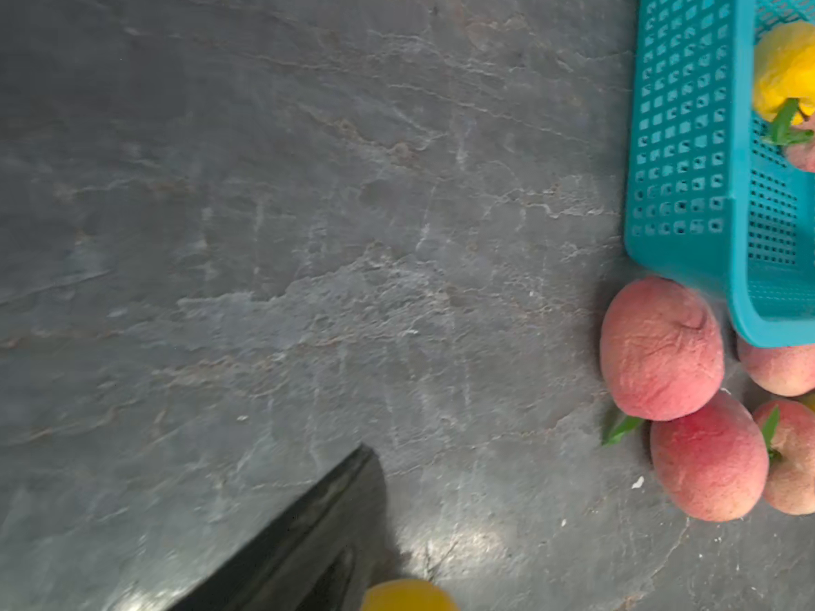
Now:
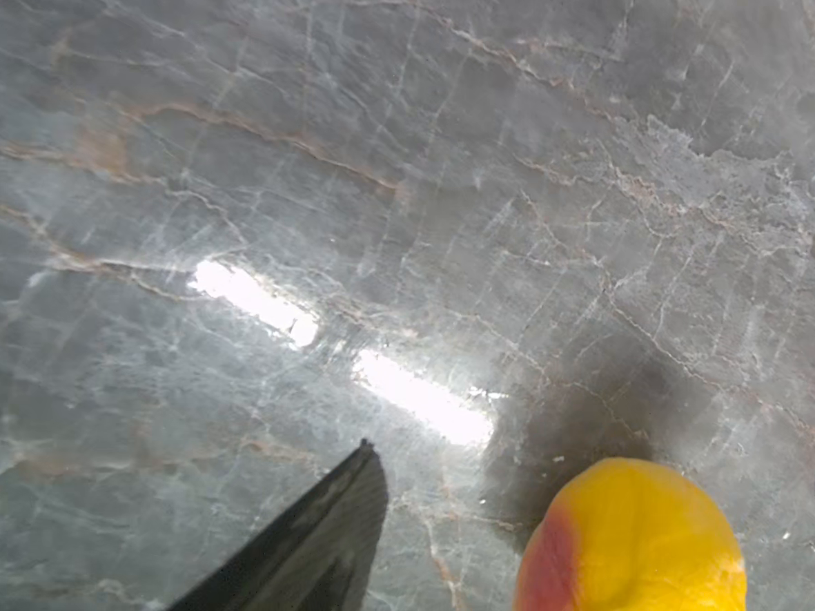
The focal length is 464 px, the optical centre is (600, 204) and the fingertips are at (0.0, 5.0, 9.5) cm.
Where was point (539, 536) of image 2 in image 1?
out of view
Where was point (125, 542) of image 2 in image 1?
out of view
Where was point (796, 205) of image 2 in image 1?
[411, 278]
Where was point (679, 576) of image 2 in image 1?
out of view
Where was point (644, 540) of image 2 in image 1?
out of view
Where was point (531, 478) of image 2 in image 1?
out of view
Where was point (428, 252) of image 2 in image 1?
out of view
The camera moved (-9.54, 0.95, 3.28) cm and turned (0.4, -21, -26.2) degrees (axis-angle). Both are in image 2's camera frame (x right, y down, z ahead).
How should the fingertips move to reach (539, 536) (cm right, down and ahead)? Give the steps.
Match in image 1: out of view, so can't triangulate
Depth by eye: about 15.5 cm
Right of the camera: about -2.0 cm
Down from the camera: about 10.4 cm
From the fingertips = (right, down, depth) - fingertips = (-2.0, 10.4, 15.5) - (0.0, 5.0, 9.5) = (-2.0, 5.4, 6.0) cm
If I closed now, would that point be between the fingertips? no
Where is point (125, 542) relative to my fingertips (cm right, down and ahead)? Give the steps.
Match in image 1: out of view, so can't triangulate
Depth by eye: about 13.3 cm
Right of the camera: about -13.7 cm
Down from the camera: about 9.1 cm
From the fingertips = (right, down, depth) - fingertips = (-13.7, 9.1, 13.3) - (0.0, 5.0, 9.5) = (-13.7, 4.1, 3.8) cm
If I closed now, would that point be between the fingertips? no
